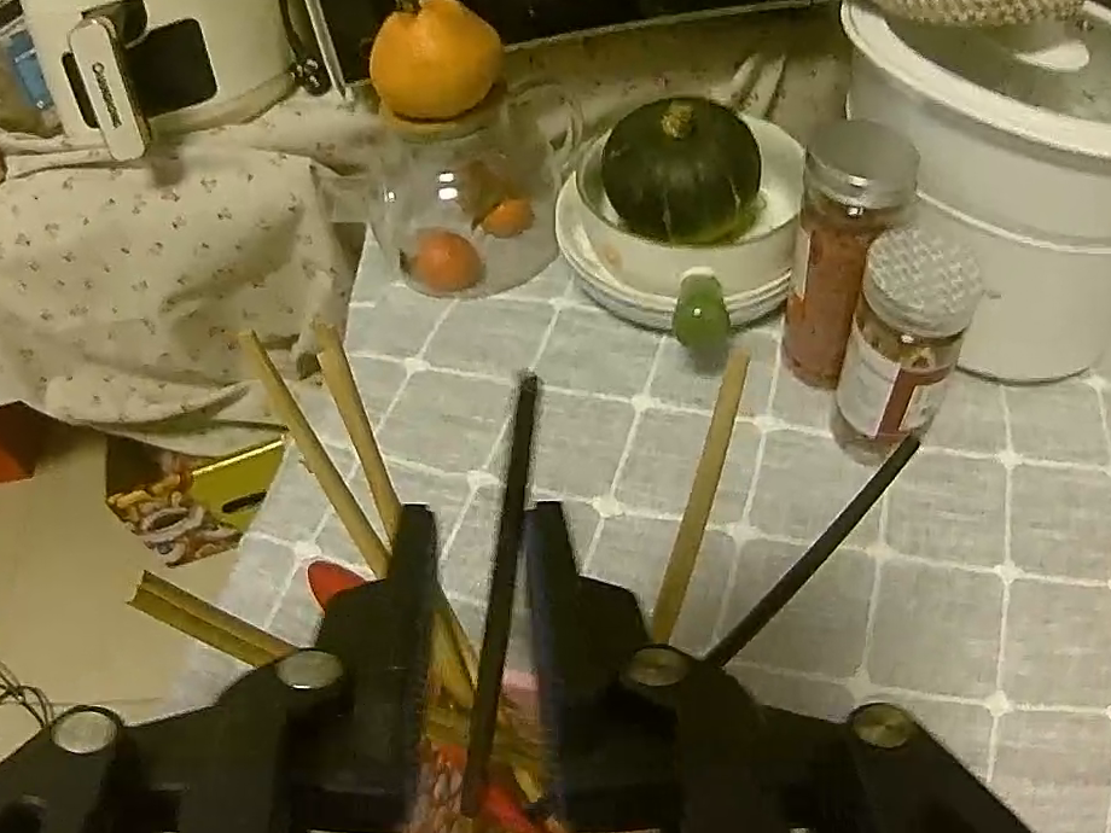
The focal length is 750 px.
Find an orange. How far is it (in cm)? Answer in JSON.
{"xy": [442, 258], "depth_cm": 49.4}
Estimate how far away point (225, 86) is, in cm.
55.3
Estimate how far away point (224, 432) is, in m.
0.700
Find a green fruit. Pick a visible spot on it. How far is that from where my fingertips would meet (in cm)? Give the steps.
Where the fingertips would meet: pixel (490, 542), depth ≈ 12.9 cm
Green fruit: pixel (676, 161), depth ≈ 40.8 cm
Forward = object depth - fingertip depth = 40.8 - 12.9 = 27.9 cm
Right of the fingertips ≈ 10.9 cm
Down from the fingertips ≈ -13.7 cm
Total distance = sqrt(forward^2 + right^2 + down^2) = sqrt(27.9^2 + 10.9^2 + (-13.7)^2) = 32.9 cm
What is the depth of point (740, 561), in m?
0.334
